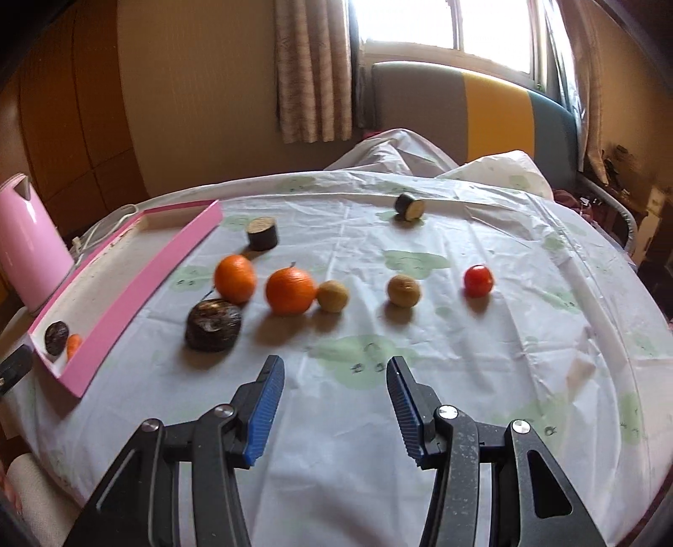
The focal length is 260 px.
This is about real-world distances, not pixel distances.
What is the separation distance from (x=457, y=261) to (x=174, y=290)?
296 mm

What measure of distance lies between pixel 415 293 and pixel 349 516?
0.523ft

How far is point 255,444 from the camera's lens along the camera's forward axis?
0.07 metres

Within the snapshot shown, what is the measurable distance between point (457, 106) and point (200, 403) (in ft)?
3.94

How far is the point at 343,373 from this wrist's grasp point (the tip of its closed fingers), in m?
0.04

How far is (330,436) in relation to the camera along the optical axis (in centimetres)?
13.0

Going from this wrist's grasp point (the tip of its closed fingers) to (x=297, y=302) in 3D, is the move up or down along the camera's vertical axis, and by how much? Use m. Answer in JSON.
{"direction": "up", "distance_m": 0.030}

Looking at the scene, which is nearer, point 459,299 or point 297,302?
point 297,302

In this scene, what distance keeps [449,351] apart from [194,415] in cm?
17.9

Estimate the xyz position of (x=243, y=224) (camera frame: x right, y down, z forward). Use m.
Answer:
(-0.123, -0.094, 0.328)

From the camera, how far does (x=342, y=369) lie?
0.17 m

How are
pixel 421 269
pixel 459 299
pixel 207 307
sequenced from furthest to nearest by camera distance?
1. pixel 421 269
2. pixel 459 299
3. pixel 207 307

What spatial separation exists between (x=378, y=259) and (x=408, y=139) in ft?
2.09

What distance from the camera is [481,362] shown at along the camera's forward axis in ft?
0.52

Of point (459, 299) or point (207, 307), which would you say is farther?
point (459, 299)

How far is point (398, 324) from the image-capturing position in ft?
0.63

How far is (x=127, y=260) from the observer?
0.28 meters

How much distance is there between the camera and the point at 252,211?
355 mm

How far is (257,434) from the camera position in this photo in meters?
0.07

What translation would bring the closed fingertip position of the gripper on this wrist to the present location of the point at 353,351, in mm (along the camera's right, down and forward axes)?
(12, 4, 46)

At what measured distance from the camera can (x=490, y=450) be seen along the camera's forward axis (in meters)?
0.06

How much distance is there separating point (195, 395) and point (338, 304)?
0.12 metres

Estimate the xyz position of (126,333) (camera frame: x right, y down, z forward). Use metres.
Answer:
(-0.199, 0.038, 0.187)

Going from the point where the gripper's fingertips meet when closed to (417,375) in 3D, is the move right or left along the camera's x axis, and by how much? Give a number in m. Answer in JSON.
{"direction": "right", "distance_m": 0.053}

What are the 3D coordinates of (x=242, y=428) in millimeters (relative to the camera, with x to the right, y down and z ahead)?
(-28, 41, 67)

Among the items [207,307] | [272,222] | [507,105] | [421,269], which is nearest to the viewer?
[207,307]

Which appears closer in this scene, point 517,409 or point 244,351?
point 517,409
